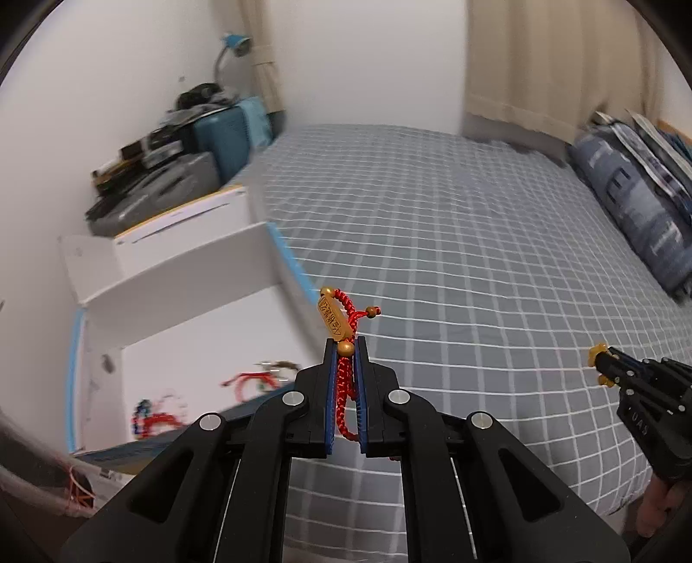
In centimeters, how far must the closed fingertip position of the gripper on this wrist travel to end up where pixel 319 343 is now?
21.7

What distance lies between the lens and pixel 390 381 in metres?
0.087

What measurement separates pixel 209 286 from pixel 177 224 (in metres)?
0.244

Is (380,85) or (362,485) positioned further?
(380,85)

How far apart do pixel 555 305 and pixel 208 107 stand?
4.035 feet

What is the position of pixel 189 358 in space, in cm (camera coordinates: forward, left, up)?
(33.8, 23.1, -11.0)

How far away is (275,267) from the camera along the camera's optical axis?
16.35 inches

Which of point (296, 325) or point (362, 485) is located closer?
point (362, 485)

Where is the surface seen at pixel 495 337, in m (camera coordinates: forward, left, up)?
(0.351, -0.228, -0.080)

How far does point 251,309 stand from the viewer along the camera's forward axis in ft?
1.317

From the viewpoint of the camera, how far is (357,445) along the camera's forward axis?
26.0 cm

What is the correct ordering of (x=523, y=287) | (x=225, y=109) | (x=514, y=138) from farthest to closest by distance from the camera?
(x=514, y=138) → (x=225, y=109) → (x=523, y=287)

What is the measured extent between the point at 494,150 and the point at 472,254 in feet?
2.522

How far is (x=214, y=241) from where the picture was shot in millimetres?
334

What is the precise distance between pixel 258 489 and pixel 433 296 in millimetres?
411

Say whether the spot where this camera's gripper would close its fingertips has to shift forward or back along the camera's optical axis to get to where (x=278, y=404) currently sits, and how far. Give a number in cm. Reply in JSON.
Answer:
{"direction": "back", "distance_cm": 5.9}

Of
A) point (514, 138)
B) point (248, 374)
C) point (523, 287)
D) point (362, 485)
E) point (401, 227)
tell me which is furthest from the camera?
point (514, 138)

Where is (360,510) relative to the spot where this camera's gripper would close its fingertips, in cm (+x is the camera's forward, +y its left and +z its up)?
(7.6, -1.7, -20.4)

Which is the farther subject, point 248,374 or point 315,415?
point 248,374

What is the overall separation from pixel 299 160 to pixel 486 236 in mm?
687

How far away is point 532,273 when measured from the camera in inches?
17.79

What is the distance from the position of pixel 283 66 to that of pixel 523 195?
3.805 ft

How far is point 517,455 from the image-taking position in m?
0.045

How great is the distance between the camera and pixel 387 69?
869 millimetres

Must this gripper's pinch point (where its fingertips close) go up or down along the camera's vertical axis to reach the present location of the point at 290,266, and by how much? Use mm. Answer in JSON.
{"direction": "up", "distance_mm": 56}

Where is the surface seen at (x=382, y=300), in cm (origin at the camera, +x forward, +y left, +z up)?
(41.6, -6.0, -2.4)

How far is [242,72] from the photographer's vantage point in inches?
34.73
